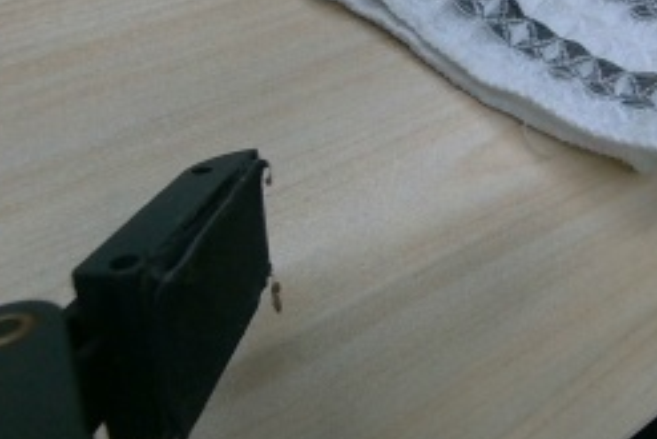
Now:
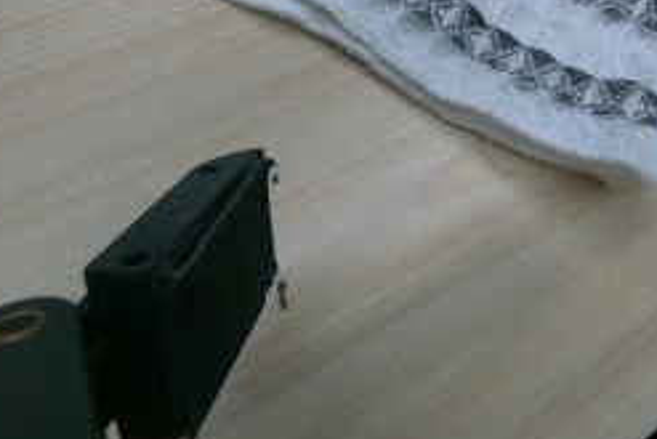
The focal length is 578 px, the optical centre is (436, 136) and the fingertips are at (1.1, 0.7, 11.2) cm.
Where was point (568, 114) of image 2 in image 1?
[600, 103]
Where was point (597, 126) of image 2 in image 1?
[627, 115]
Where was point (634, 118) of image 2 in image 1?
out of view
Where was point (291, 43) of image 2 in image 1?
[339, 23]
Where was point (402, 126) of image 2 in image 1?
[444, 107]
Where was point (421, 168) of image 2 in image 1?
[461, 148]
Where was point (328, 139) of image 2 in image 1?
[373, 116]
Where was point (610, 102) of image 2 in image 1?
[639, 94]
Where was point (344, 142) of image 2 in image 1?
[389, 119]
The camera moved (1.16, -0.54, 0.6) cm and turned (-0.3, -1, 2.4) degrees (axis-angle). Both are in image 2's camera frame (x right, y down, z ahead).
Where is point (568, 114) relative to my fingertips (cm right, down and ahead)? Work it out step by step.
Same point in image 1: (600, 103)
Lens distortion: small
With the camera's turn undone = (600, 103) rotated by (0.3, 1, -2.4) degrees = (609, 93)
Shift in x = 609 - 568 = 41 px
Pixels from centre = 609 - 436 = 173 px
Depth = (focal length · move right - pixels from centre · move ahead) / shift = (578 · 1.16 - 173 · 0.6) / 41 = (670.48 - 103.8) / 41 = 566.68 / 41 = 13.8 cm
Right of the camera = (x - centre x) · depth / focal length = (568 - 436) · 13.8 / 578 = 3.2 cm
Down from the camera = (y - centre y) · depth / focal length = (114 - 136) · 13.8 / 578 = -0.5 cm
From the fingertips = (right, down, depth) - fingertips = (3.2, -0.5, 13.8) - (1.1, 0.7, 11.2) = (2.1, -1.2, 2.6) cm
Between the fingers? no
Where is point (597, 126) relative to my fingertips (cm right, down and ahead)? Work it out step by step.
Same point in image 1: (627, 115)
Lens distortion: small
With the camera's turn undone = (627, 115) rotated by (0.3, 1, -2.4) degrees = (637, 104)
Shift in x = 637 - 597 = 40 px
Pixels from centre = 637 - 436 = 201 px
Depth = (focal length · move right - pixels from centre · move ahead) / shift = (578 · 1.16 - 201 · 0.6) / 40 = (670.48 - 120.6) / 40 = 549.88 / 40 = 13.7 cm
Right of the camera = (x - centre x) · depth / focal length = (597 - 436) · 13.7 / 578 = 3.8 cm
Down from the camera = (y - centre y) · depth / focal length = (126 - 136) · 13.7 / 578 = -0.2 cm
From the fingertips = (right, down, depth) - fingertips = (3.8, -0.2, 13.7) - (1.1, 0.7, 11.2) = (2.7, -0.9, 2.5) cm
Between the fingers? no
